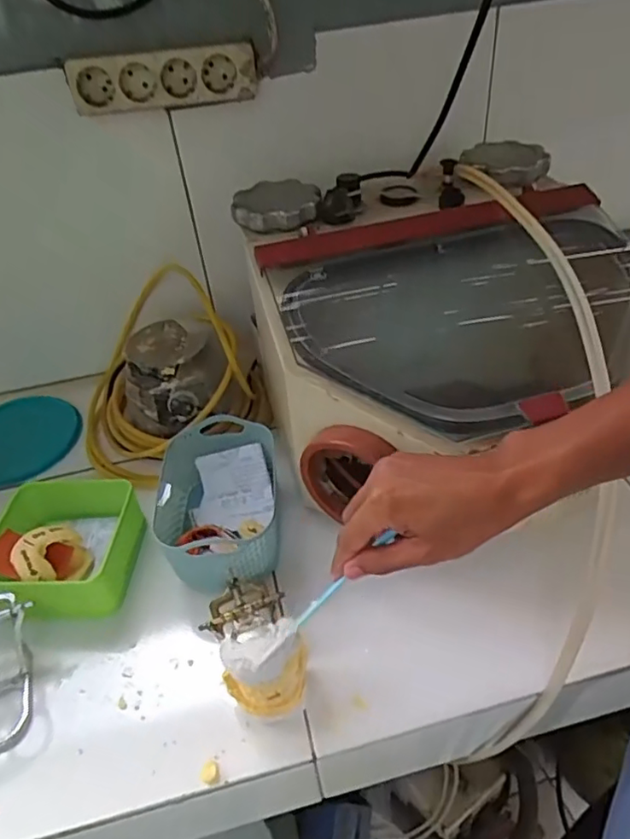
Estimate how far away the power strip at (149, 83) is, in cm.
65.0
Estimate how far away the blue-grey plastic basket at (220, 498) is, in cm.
62.2
